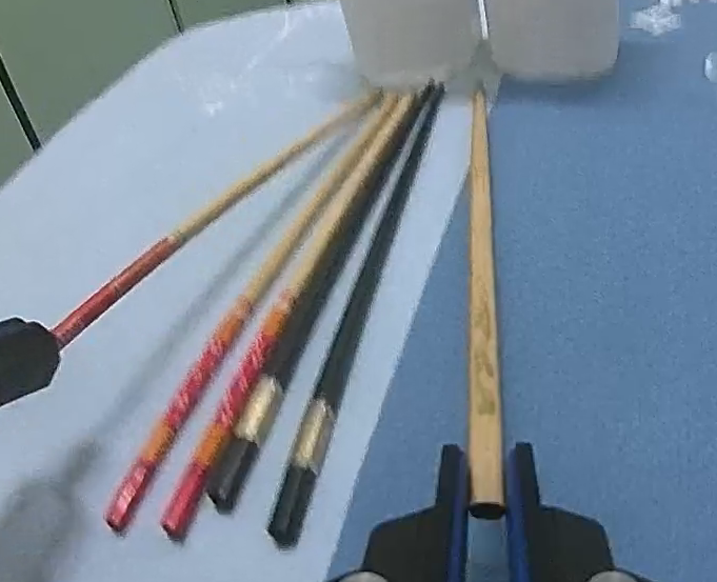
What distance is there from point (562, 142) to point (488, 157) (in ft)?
0.104

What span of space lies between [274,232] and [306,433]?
0.344ft

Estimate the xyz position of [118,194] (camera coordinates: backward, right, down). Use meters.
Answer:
(-0.321, -0.128, -0.050)

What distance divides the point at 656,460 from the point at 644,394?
21 mm

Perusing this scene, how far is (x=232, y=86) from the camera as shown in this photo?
389 mm

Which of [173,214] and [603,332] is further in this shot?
[173,214]

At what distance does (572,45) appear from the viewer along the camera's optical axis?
28.4cm

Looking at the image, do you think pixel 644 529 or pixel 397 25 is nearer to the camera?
pixel 644 529

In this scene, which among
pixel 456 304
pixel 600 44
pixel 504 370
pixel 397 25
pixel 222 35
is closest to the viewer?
pixel 504 370

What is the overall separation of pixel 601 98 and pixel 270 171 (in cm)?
15.3

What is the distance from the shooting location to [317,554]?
14.8 cm

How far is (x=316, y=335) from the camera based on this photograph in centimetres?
20.5

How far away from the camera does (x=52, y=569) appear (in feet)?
0.533

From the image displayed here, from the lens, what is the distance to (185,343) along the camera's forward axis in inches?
8.61

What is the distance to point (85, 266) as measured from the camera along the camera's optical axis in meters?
0.277

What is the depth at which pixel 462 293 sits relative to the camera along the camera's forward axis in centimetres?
20.1

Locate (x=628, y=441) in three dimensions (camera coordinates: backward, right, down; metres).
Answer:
(-0.146, 0.066, 0.037)

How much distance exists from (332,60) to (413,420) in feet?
0.887

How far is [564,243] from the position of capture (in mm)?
205

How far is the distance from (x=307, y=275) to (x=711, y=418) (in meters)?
0.137

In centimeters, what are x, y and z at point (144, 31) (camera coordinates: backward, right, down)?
(-150.7, -57.2, -65.6)

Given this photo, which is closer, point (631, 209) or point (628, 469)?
point (628, 469)

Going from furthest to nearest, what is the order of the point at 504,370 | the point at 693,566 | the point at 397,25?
the point at 397,25
the point at 504,370
the point at 693,566
